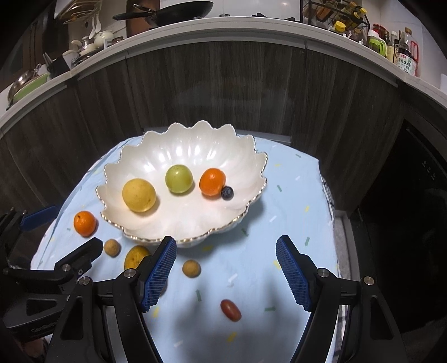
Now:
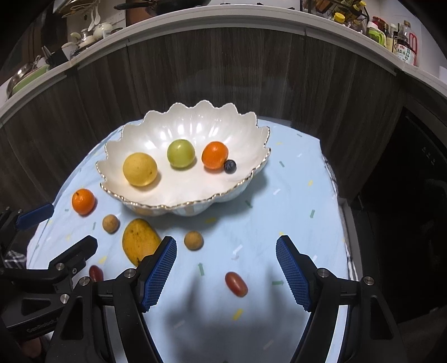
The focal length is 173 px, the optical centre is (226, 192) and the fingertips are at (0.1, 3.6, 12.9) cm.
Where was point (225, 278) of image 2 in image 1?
[221, 305]
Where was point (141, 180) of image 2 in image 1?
[140, 207]
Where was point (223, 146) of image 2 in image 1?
[221, 173]
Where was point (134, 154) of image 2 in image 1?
[133, 180]
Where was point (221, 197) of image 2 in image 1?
[217, 231]
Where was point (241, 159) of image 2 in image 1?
[239, 185]
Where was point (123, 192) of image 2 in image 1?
[123, 219]
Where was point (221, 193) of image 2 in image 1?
[217, 228]
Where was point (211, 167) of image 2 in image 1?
[209, 194]
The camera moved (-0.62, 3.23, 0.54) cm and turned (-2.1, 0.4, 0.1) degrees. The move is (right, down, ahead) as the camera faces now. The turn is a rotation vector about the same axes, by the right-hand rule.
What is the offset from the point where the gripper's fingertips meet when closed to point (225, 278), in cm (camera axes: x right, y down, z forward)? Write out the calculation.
Match in image 1: (221, 305)
Lens distortion: too large to triangulate
Depth by eye ~ 16.9 cm
Right of the camera ~ 0.0 cm
Down from the camera ~ 9.3 cm
Offset = (right, down, depth) - fingertips = (0.0, 9.3, 16.9) - (0.1, 3.6, 12.9) = (-0.1, 5.7, 4.0) cm
Between the fingers? no
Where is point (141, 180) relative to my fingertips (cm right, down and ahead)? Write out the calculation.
Match in image 1: (140, 207)
Lens distortion: too large to triangulate
Depth by eye ~ 23.4 cm
Right of the camera ~ -12.6 cm
Down from the camera ~ -1.7 cm
Offset = (right, down, depth) - fingertips = (-12.6, -1.7, 23.4) - (0.1, 3.6, 12.9) = (-12.7, -5.3, 10.5) cm
Between the fingers? no
